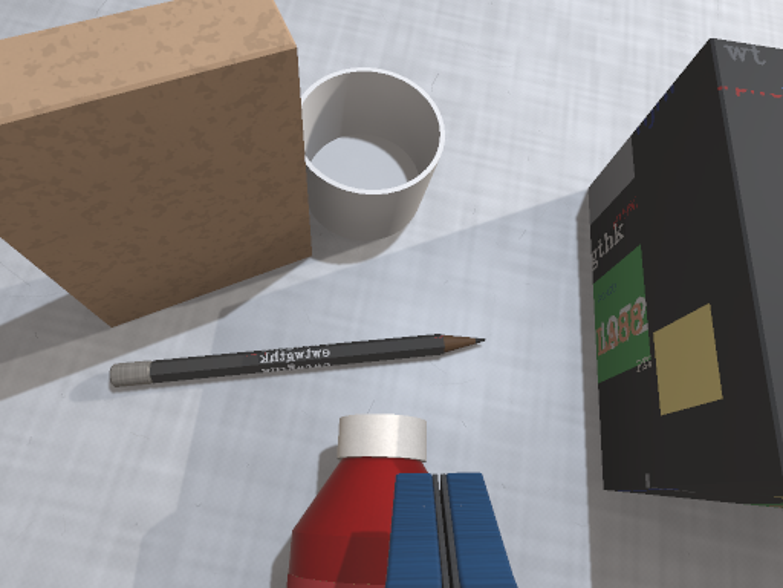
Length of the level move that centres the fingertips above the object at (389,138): 14 centimetres
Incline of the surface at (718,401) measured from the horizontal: 90°
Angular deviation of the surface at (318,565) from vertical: 48°
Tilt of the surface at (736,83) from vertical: 90°
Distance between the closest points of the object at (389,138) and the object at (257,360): 5 centimetres
